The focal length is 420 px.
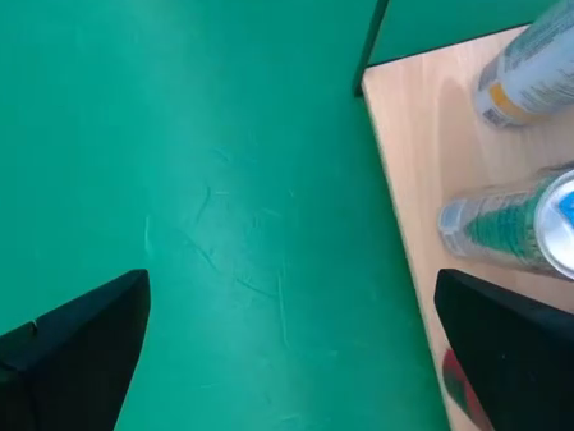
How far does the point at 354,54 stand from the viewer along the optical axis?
0.37 metres

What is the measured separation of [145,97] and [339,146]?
0.18 meters

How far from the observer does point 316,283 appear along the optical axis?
0.36 meters

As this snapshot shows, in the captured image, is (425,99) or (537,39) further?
(425,99)

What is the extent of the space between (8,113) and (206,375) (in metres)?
0.31

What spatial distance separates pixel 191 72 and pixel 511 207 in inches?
11.30

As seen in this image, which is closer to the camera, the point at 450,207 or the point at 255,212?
the point at 450,207

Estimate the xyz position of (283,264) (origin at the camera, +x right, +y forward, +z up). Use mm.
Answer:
(-4, 362, -42)

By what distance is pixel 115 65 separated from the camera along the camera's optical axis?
37.7cm

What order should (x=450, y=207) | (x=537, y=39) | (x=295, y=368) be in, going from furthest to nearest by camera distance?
1. (x=295, y=368)
2. (x=450, y=207)
3. (x=537, y=39)

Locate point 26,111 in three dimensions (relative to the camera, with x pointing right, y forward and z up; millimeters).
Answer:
(-251, 377, 100)

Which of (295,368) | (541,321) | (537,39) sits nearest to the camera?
(541,321)

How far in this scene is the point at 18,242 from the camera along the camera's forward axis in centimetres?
37.1

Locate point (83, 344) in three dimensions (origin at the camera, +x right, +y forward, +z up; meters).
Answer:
(-0.036, 0.071, -0.023)

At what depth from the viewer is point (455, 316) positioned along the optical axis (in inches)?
3.97

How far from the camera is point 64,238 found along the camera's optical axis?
14.56 inches

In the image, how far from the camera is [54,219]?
37.1 cm

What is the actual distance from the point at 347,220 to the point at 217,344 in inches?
6.14

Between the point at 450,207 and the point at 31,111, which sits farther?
the point at 31,111

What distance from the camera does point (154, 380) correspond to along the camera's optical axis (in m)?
0.36

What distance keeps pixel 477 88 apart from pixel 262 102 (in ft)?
0.56

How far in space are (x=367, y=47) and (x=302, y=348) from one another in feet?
0.80

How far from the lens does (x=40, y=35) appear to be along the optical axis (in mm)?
380
